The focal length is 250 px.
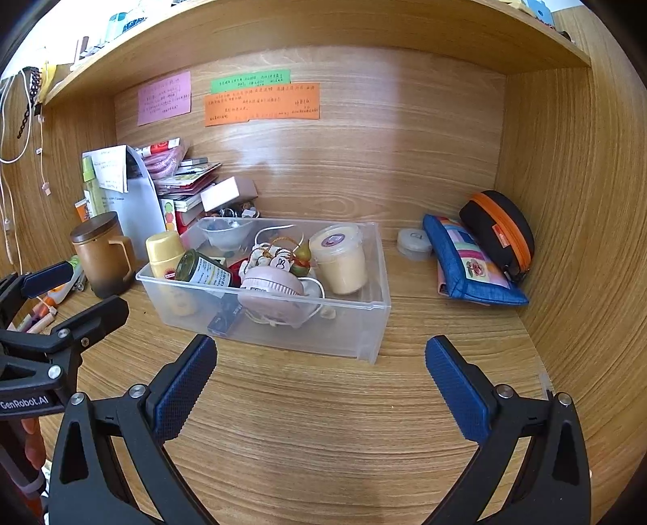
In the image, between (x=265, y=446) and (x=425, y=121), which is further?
(x=425, y=121)

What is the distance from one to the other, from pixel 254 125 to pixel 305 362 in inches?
14.63

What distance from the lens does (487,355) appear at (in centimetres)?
22.4

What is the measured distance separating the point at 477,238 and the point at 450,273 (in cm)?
9.4

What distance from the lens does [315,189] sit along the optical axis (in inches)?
16.29

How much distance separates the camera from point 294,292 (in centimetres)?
22.3

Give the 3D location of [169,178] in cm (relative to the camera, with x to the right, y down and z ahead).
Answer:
(-24.0, -14.4, 32.8)

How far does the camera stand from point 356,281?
0.935ft

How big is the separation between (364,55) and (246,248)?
36.3cm

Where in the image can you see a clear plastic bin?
(364,323)

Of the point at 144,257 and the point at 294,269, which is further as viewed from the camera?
the point at 144,257

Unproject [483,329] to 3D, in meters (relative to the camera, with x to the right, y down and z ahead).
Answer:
(0.205, 0.076, 0.258)

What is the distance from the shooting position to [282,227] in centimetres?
31.3

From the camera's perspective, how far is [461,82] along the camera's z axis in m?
0.269

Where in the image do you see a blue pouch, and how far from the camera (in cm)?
(469, 263), 26.8 cm

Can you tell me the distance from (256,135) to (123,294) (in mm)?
340

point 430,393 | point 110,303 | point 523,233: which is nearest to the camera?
point 110,303

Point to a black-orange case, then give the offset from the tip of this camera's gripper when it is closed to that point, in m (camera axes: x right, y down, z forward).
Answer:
[500,230], offset (0.227, -0.084, 0.125)

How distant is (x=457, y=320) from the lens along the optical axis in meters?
0.275

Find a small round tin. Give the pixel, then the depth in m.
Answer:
[413, 242], 0.387 m

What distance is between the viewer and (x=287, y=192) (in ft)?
1.389
